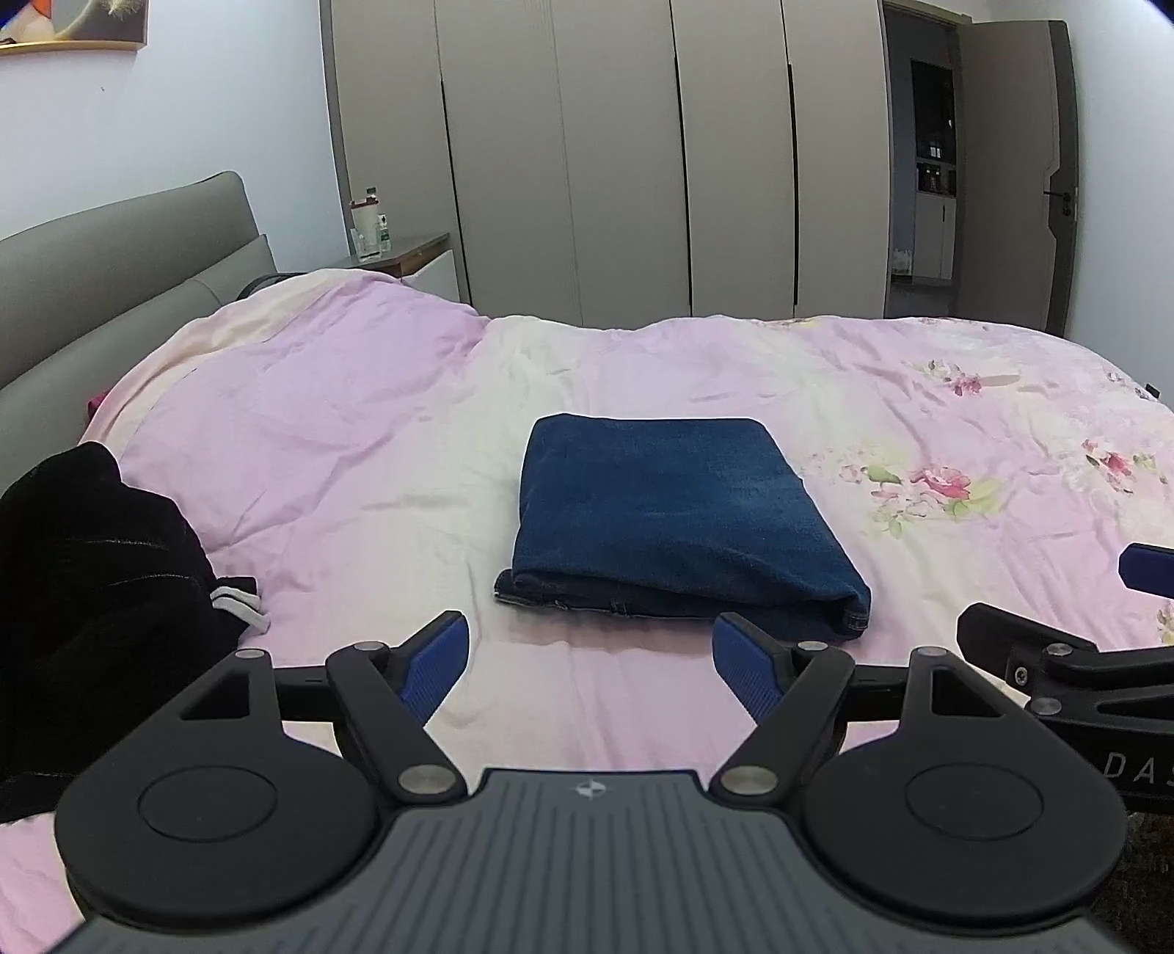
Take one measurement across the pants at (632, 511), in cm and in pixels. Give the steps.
Physical size ~ 27.2 cm
Endpoints: (519, 496), (836, 539)
Size in the image = sqrt((836 - 519)**2 + (539 - 496)**2) = 320 px
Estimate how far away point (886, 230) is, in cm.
174.9
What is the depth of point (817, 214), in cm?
173.7
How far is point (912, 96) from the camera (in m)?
3.005
